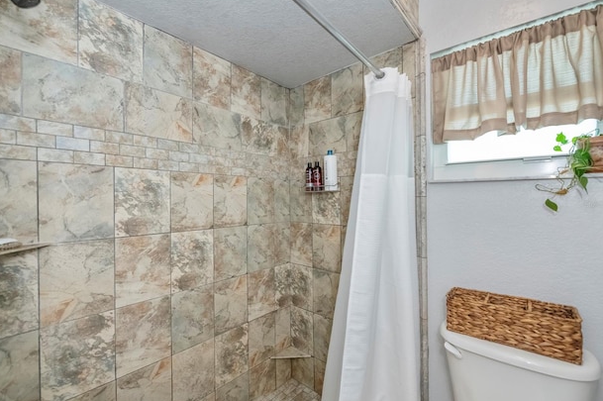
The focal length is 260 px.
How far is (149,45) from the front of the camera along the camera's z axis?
3.89 ft

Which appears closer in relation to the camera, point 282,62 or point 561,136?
point 561,136

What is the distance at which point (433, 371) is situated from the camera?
4.13ft

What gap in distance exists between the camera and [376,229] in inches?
44.9

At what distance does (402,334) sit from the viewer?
3.70 feet

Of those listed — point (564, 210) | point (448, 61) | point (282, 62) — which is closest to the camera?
point (564, 210)

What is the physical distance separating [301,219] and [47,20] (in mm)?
1432

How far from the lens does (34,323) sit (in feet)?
2.95

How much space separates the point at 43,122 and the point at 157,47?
1.87ft

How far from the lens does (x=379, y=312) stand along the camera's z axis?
3.95ft

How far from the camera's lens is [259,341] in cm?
160

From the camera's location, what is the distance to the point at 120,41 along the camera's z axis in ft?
3.61

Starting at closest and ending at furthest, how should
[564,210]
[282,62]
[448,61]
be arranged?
[564,210] → [448,61] → [282,62]

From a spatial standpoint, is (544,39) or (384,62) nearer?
(544,39)

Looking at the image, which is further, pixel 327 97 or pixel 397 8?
pixel 327 97

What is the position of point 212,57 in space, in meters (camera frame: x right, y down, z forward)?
(-0.48, -0.76, 1.42)

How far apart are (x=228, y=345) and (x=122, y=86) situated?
136 cm

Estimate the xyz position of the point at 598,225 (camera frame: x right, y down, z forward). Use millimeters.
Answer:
(1053, 88, 920)

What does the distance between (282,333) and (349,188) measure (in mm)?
1061

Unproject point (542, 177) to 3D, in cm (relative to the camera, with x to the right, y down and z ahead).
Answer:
(93, -9, 100)

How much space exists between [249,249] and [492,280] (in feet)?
4.00

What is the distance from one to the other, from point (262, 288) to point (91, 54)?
1393 mm

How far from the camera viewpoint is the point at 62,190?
0.96 m
